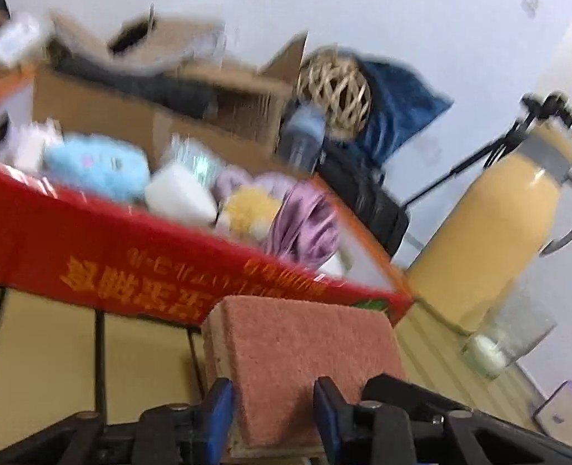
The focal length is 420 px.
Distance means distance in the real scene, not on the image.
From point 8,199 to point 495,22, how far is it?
4.555 feet

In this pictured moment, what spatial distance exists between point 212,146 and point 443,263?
333mm

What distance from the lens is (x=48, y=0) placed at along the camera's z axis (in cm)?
71.0

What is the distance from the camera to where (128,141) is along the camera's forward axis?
0.38 m

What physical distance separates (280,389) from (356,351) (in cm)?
4.9

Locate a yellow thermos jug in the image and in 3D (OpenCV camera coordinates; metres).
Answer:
(501, 228), at (0.277, -0.012, 0.485)

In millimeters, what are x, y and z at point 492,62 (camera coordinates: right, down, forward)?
(670, -578, 1160)

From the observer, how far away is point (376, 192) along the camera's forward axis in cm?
59.3

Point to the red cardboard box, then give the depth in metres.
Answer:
(100, 261), 0.198 metres

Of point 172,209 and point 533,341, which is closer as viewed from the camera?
point 172,209

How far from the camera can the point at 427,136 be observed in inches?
48.58

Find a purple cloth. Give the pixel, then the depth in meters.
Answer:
(306, 228), 0.286 meters

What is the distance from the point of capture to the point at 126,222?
7.49 inches

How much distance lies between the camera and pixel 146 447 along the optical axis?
0.245 ft

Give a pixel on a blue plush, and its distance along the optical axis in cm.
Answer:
(95, 167), 28.9 cm

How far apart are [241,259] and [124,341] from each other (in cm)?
7.9

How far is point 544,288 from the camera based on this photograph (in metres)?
1.59

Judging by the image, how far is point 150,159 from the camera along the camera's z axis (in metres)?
0.40

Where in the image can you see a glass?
(506, 339)

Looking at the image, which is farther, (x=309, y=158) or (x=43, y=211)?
(x=309, y=158)

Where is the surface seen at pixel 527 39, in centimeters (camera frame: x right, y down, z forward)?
(82.8, -69.5, 114.9)

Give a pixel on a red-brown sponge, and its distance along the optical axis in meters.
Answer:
(301,356), 0.171 meters

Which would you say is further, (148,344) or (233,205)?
(233,205)
